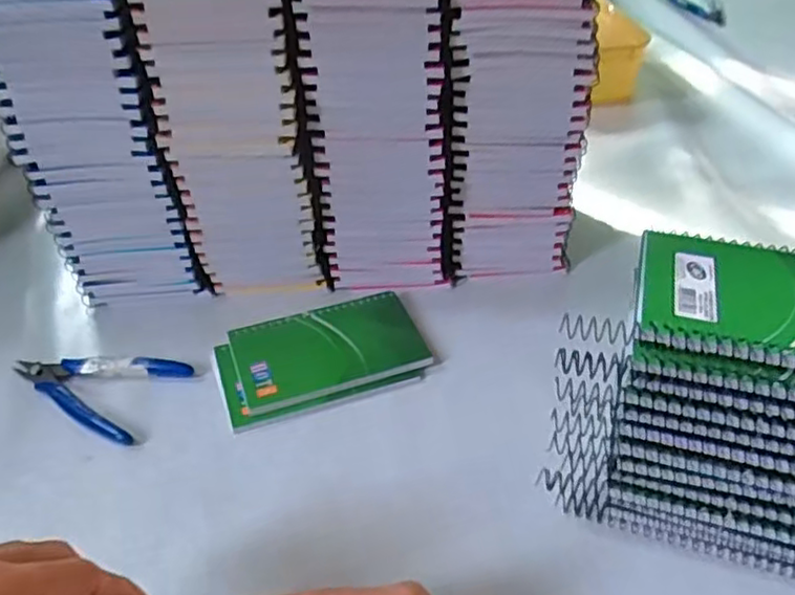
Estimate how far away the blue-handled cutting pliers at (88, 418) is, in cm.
47.6
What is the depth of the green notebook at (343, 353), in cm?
49.1
